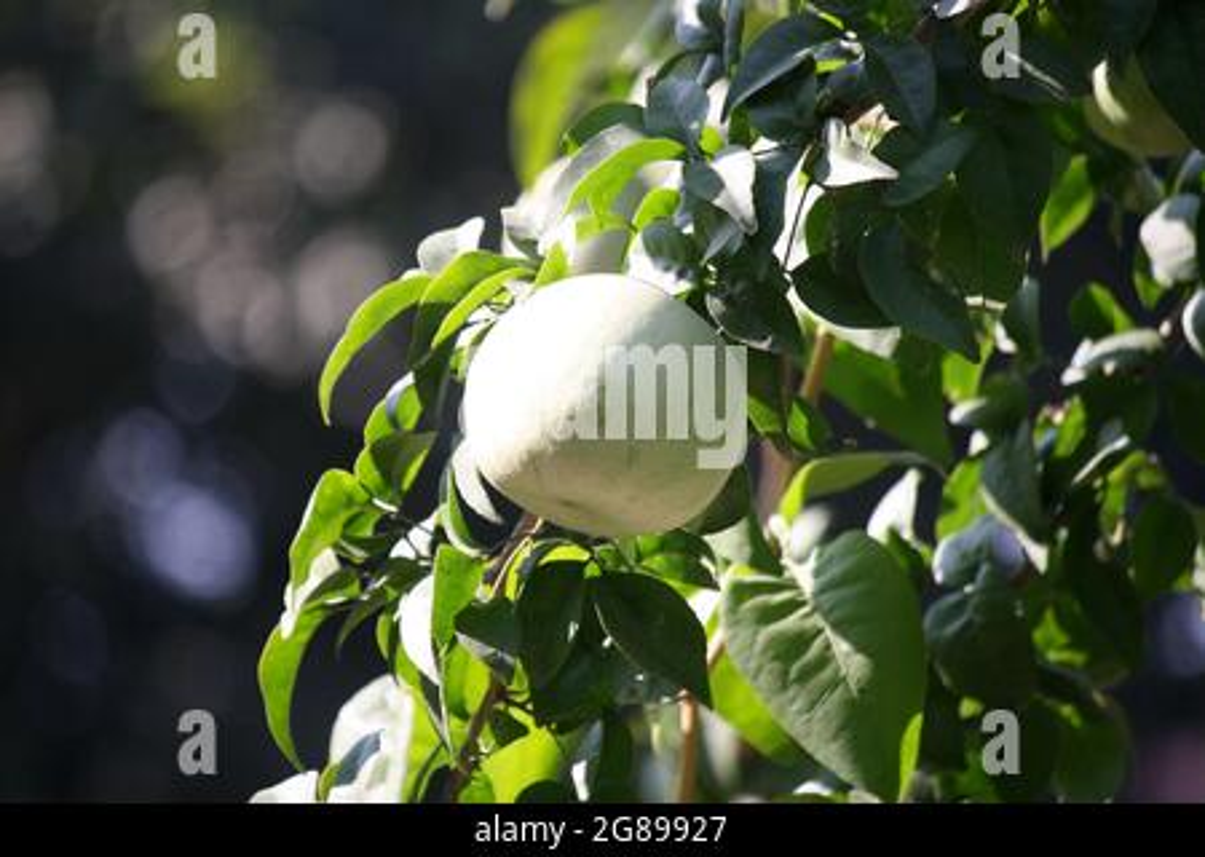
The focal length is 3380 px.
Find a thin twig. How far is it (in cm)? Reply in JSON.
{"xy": [496, 684], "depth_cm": 110.1}
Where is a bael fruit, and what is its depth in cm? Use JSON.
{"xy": [574, 395], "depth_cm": 98.2}
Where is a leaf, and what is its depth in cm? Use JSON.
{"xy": [836, 657], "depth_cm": 112.7}
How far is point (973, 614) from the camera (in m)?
1.22
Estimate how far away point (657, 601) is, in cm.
106.3
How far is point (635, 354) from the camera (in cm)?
98.1
